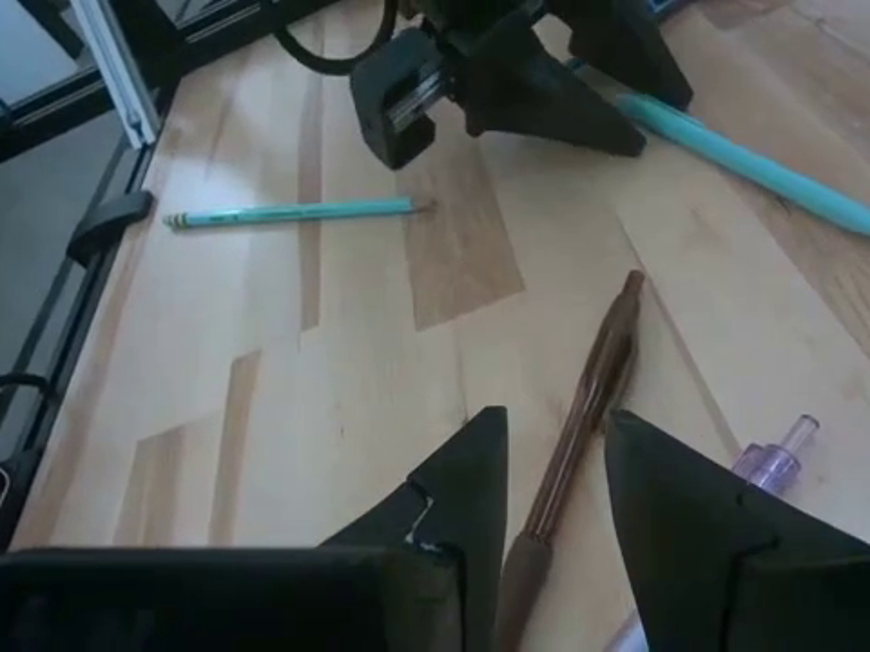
**Question:** Which direction should the pale purple pen at (767,464) be pushed, away from the camera or toward the camera, so it ends up the same distance from the lens as the teal pen at (647,111)?
**Answer:** away from the camera

**Question:** Suppose the lens faces north horizontally: is the dark brown pen at (602,381) more to the east or west of the image centre?
**Answer:** east

**Question:** Approaching the pale purple pen at (767,464) to sweep it apart from the dark brown pen at (602,381): come at it from the left or right, in camera terms?
**Answer:** left

**Question:** Which of the dark brown pen at (602,381) or the teal pen at (647,111) would a wiper moving upward from the image's bottom border reach sooner?
**Answer:** the dark brown pen

